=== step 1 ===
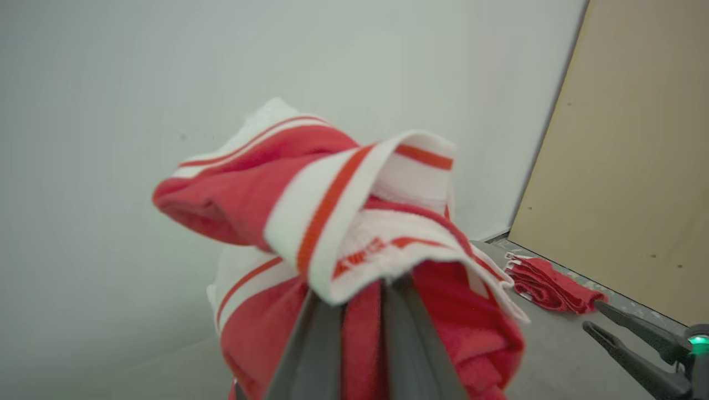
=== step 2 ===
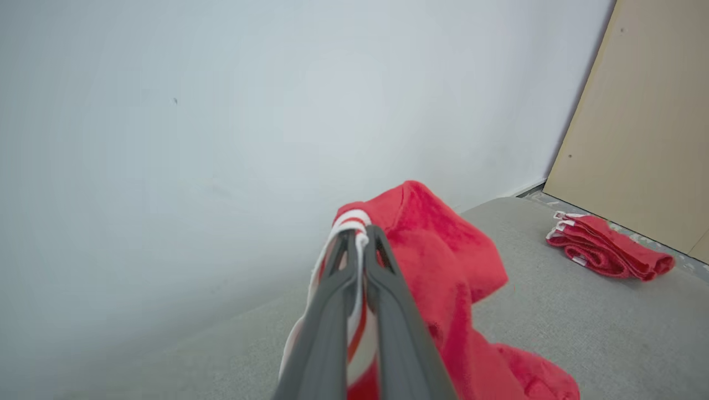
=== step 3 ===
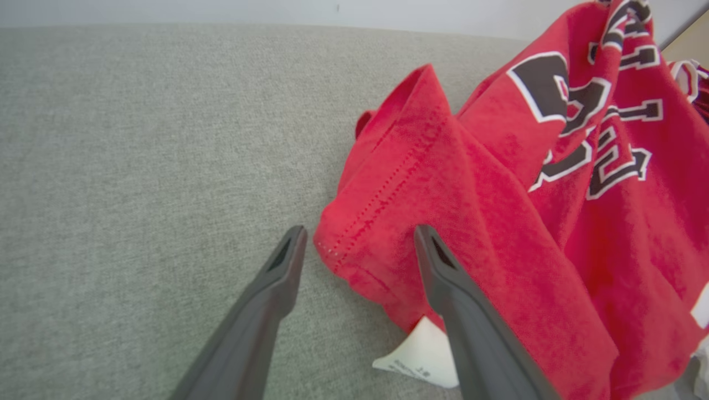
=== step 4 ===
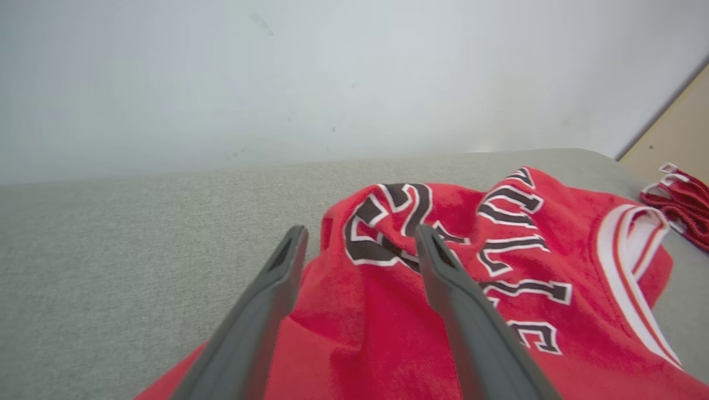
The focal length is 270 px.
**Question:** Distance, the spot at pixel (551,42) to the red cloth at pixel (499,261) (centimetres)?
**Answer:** 68.1 cm.

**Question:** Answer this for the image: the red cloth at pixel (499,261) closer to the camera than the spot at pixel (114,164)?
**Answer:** Yes.

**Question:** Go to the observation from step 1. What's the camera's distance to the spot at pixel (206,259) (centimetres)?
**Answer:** 56.7 cm.

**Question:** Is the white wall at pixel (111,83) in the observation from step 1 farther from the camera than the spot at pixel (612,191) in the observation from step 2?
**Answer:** No.

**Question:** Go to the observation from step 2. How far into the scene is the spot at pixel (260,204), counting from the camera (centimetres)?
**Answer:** 55.7 cm.

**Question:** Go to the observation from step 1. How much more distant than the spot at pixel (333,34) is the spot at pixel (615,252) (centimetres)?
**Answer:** 58.0 cm.

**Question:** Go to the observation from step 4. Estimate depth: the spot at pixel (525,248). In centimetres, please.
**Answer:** 15.5 cm.

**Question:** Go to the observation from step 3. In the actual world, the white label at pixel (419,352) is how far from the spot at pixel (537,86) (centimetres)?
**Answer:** 13.2 cm.

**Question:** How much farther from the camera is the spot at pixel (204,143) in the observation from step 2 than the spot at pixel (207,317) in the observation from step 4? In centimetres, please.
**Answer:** 29.1 cm.

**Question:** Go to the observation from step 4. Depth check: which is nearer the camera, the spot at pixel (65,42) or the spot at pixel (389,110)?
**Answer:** The spot at pixel (65,42).

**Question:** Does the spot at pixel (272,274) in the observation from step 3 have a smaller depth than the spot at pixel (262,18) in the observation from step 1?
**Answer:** Yes.

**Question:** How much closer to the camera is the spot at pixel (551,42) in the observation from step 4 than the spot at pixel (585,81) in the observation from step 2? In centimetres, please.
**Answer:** 48.2 cm.

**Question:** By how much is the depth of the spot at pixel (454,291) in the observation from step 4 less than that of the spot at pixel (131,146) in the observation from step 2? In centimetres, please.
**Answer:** 32.6 cm.

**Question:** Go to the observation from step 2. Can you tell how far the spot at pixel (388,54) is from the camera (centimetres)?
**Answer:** 56.4 cm.

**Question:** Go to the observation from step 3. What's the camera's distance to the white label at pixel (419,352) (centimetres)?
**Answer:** 9.7 cm.

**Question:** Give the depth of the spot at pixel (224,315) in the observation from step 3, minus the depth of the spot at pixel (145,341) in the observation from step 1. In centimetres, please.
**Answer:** -44.6 cm.

